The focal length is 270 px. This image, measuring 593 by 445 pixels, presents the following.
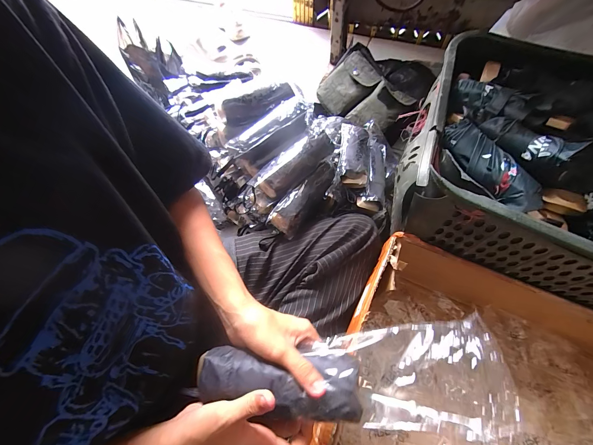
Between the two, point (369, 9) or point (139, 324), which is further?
point (369, 9)

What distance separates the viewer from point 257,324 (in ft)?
0.949

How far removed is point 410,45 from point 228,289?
3.946 ft

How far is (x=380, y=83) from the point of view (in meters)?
0.706

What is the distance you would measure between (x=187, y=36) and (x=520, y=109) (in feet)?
4.559

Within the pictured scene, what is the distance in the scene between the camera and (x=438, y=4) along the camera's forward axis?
0.748 meters

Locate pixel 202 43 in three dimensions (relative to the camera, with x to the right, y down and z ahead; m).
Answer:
(-0.434, -0.825, 1.235)

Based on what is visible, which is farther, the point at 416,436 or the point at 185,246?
the point at 416,436

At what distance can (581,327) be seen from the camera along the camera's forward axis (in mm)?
437

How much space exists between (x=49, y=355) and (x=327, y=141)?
1.629 feet

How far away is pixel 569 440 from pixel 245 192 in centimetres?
69.6

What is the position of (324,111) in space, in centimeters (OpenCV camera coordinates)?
(8.5, -33.8, 81.6)

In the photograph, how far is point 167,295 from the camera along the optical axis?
0.287 metres

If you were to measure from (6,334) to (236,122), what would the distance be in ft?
1.541

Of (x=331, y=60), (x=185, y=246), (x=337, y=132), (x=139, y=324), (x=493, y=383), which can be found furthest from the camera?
(x=331, y=60)

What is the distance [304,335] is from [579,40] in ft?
2.610

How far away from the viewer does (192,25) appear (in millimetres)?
1233

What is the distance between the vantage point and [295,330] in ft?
0.992

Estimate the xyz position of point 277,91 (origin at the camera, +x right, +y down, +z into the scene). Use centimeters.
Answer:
(-3.9, -26.8, 54.9)

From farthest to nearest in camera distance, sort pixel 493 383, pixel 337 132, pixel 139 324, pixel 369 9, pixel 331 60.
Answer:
1. pixel 331 60
2. pixel 369 9
3. pixel 337 132
4. pixel 139 324
5. pixel 493 383

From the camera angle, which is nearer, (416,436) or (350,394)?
(350,394)

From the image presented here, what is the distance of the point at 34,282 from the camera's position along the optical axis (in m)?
0.181

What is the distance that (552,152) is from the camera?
335 mm
